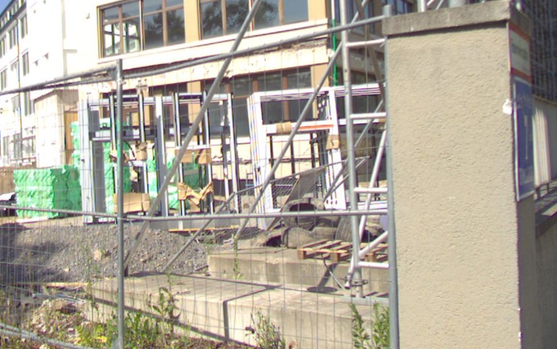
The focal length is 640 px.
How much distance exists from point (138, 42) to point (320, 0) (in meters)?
13.6

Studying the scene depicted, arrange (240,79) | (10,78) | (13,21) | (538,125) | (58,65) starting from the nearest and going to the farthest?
(538,125)
(240,79)
(58,65)
(13,21)
(10,78)

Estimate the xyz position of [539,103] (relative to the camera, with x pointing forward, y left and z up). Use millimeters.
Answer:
(2780, -989, 274)

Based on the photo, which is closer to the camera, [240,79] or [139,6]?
[240,79]

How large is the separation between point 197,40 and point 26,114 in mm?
43283

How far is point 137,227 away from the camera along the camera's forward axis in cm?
1048

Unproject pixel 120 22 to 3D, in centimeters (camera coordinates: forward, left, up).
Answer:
(2978, 755, 711)

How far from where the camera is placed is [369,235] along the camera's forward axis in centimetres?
763

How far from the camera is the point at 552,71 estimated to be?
7143 cm

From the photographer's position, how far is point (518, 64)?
2.77 m

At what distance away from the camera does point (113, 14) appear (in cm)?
3114

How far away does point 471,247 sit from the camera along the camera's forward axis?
7350 mm

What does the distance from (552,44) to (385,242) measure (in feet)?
227

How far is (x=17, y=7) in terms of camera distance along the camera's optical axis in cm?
6499

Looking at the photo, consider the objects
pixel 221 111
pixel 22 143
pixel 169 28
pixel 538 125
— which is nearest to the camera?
pixel 538 125

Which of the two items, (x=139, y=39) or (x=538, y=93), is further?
(x=139, y=39)

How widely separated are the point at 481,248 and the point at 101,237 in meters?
4.57

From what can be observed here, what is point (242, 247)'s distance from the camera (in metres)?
10.7

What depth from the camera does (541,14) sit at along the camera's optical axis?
70783 millimetres

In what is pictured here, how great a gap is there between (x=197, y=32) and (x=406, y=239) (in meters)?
21.0

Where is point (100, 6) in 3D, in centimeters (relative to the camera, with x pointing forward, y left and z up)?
(2995, 858, 795)

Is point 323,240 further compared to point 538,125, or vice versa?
point 323,240

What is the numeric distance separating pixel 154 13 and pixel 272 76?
6.53 m
